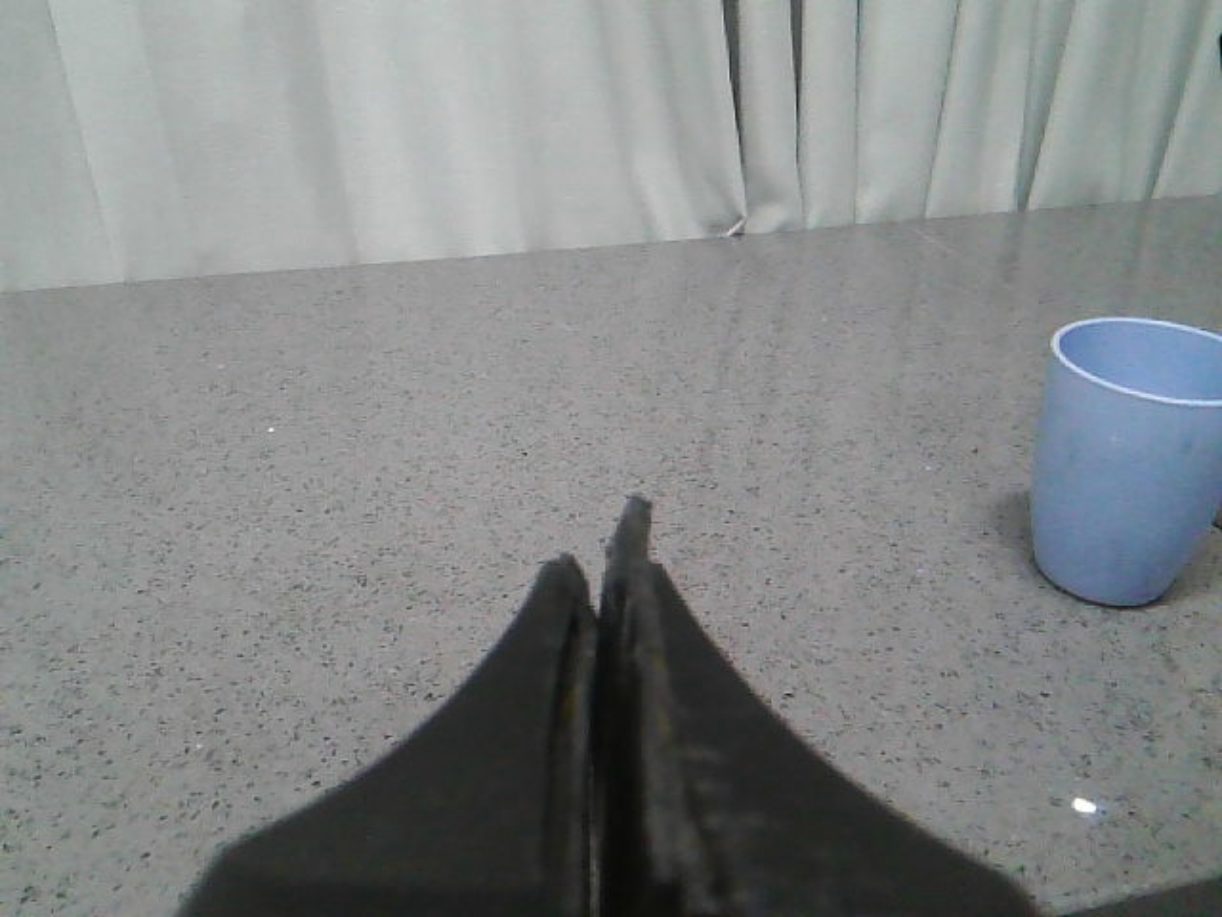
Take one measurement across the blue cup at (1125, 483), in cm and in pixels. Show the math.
Actual size ≈ 12.2 cm
Edges: (1125, 318), (1125, 606)
Apparent size = 606 - 318 = 288 px
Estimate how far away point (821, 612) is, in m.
0.400
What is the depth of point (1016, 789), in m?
0.321
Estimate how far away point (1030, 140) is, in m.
0.884
